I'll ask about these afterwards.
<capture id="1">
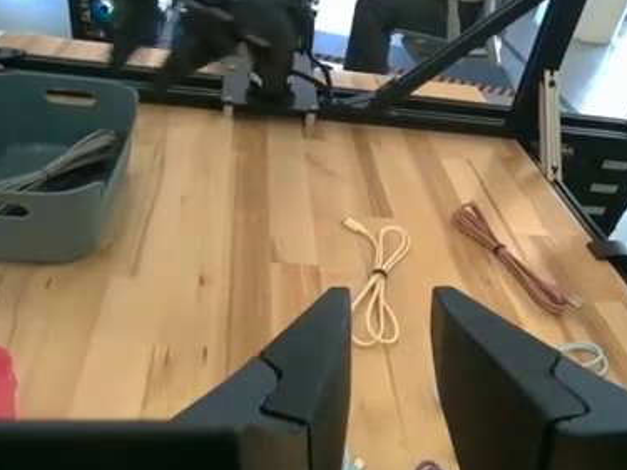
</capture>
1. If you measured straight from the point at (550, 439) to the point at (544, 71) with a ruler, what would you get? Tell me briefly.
75.3 centimetres
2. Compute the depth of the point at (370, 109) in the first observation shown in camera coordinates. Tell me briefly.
Depth: 73.3 centimetres.
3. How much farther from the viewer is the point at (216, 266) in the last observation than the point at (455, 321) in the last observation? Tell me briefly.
by 39.0 centimetres
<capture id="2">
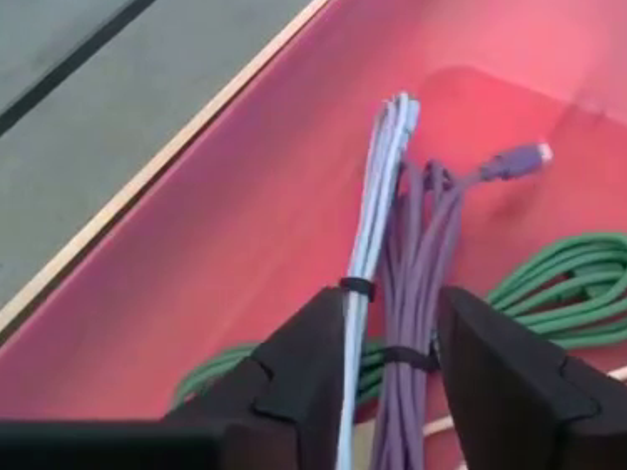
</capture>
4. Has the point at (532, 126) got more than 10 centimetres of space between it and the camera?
yes
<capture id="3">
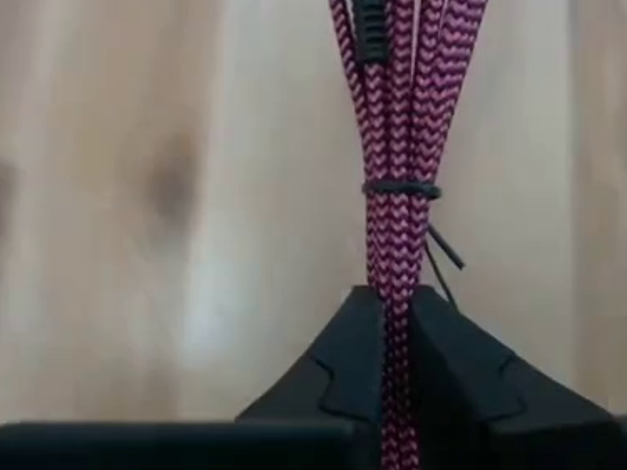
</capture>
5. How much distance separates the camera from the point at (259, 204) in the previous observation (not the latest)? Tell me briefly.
Somewhere near 20.8 centimetres.
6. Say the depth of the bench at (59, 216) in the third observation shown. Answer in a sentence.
Its depth is about 12.8 centimetres.
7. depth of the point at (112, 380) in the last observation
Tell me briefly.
Estimated at 12.1 centimetres.
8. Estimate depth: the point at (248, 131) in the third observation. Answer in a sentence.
It's about 12.9 centimetres away.
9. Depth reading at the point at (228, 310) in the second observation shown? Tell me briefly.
Close to 19.9 centimetres.
